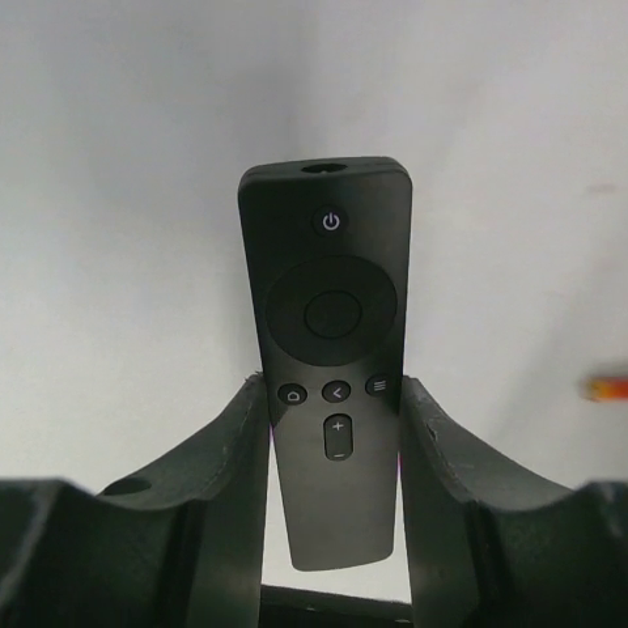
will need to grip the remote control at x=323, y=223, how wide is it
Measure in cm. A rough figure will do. I'd put it at 4 centimeters.
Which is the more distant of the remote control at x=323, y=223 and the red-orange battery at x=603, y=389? It would be the red-orange battery.
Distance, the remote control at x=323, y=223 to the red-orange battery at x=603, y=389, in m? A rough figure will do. Just about 0.19 meters.
